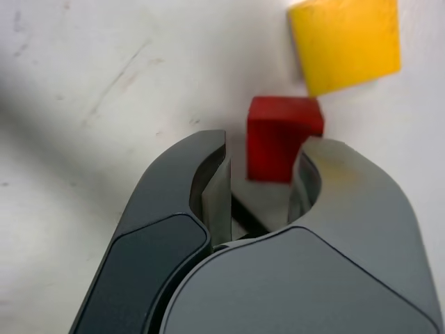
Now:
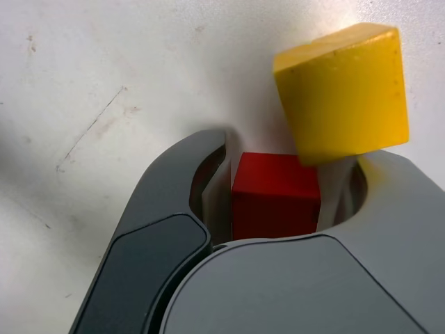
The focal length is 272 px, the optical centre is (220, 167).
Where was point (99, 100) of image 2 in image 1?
[125, 54]
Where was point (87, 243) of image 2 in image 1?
[109, 199]
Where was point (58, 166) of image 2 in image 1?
[86, 122]
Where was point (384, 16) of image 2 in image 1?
out of view
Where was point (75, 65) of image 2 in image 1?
[104, 20]
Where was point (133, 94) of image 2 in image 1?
[156, 46]
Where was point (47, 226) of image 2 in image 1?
[72, 184]
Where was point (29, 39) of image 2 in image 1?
out of view
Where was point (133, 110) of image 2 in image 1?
[156, 61]
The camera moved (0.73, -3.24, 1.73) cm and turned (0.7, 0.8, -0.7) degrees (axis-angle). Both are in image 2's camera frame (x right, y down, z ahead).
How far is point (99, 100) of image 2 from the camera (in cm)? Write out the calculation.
Match in image 1: (125, 54)
Lens distortion: small
Corrected for the turn = (125, 54) rotated by (-0.7, -0.8, 0.7) degrees = (123, 56)
Shift in y = 56 - 100 = -44 px
Pixels from centre = 56 - 167 = -111 px
Depth = (focal length * move down - pixels from centre * move ahead) / shift = (272 * (-3.24) - (-111) * 1.73) / (-44) = (-881.28 - (-192.03)) / (-44) = -689.25 / (-44) = 15.7 cm
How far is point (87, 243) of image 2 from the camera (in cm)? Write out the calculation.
Match in image 1: (109, 199)
Lens distortion: small
Corrected for the turn = (109, 199) rotated by (-0.7, -0.8, 0.7) degrees = (104, 201)
Shift in y = 201 - 243 = -42 px
Pixels from centre = 201 - 167 = 34 px
Depth = (focal length * move down - pixels from centre * move ahead) / shift = (272 * (-3.24) - 34 * 1.73) / (-42) = (-881.28 - 58.82) / (-42) = -940.1 / (-42) = 22.4 cm
